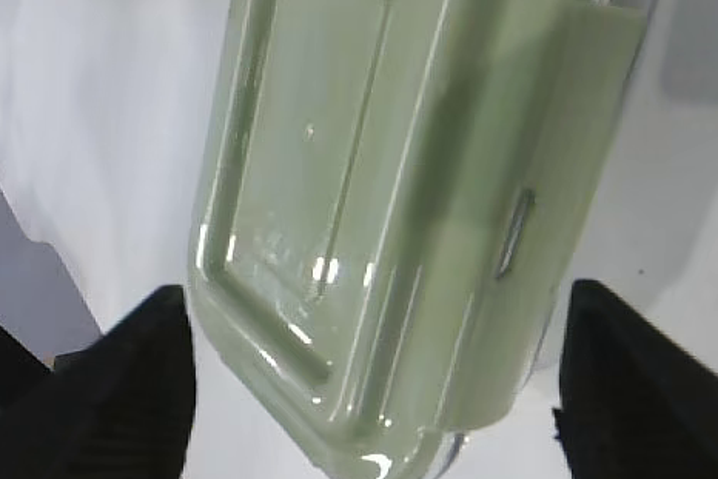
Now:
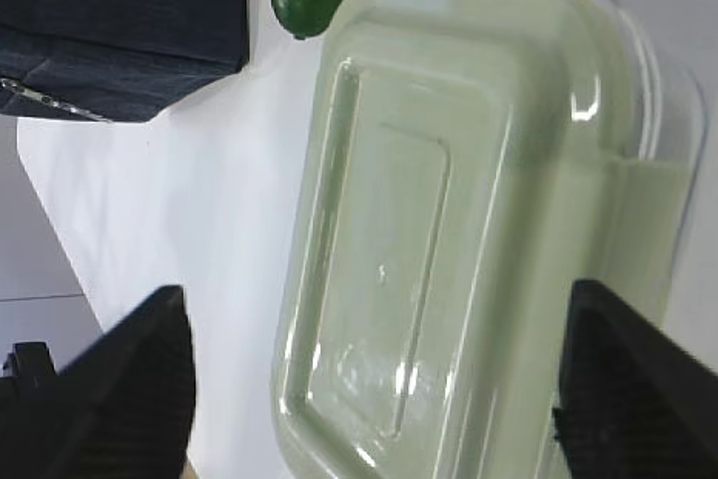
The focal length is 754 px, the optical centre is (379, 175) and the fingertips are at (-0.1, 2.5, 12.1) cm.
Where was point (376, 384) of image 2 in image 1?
[299, 250]
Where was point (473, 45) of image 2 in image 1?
out of view
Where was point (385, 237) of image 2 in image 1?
[315, 94]
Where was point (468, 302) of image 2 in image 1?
[401, 160]
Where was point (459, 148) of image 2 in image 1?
out of view
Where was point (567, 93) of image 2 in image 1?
out of view
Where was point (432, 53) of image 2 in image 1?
out of view
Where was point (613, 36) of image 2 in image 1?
out of view
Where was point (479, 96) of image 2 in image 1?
out of view
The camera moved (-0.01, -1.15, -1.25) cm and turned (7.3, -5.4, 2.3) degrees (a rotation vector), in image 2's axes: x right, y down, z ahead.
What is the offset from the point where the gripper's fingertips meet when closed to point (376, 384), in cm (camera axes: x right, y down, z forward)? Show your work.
In image 1: (299, 250)
Lens distortion: small
With the camera's turn undone = (299, 250) rotated by (-7.3, 5.4, -2.3) degrees = (375, 350)
Parallax in y = 350 - 384 = -34 px
Pixels from centre = 350 - 175 = 175 px
Depth = (focal length * move down - pixels from centre * move ahead) / parallax = (754 * (-1.15) - 175 * (-1.25)) / (-34) = (-867.1 - (-218.75)) / (-34) = -648.35 / (-34) = 19.1 cm
Right of the camera = (x - centre x) * depth / focal length = (376 - 379) * 19.1 / 754 = -0.1 cm
Down from the camera = (y - centre y) * depth / focal length = (384 - 175) * 19.1 / 754 = 5.3 cm
Offset = (right, down, depth) - fingertips = (-0.1, 5.3, 19.1) - (-0.1, 2.5, 12.1) = (0.0, 2.8, 7.0) cm
Between the fingers? no
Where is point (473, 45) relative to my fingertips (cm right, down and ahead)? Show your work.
In image 1: out of view, so can't triangulate
Depth by eye ≈ 16.0 cm
Right of the camera = (x - centre x) * depth / focal length = (473 - 379) * 16.0 / 754 = 2.0 cm
Down from the camera = (y - centre y) * depth / focal length = (45 - 175) * 16.0 / 754 = -2.8 cm
Offset = (right, down, depth) - fingertips = (2.0, -2.8, 16.0) - (-0.1, 2.5, 12.1) = (2.1, -5.3, 3.9) cm
Between the fingers? no
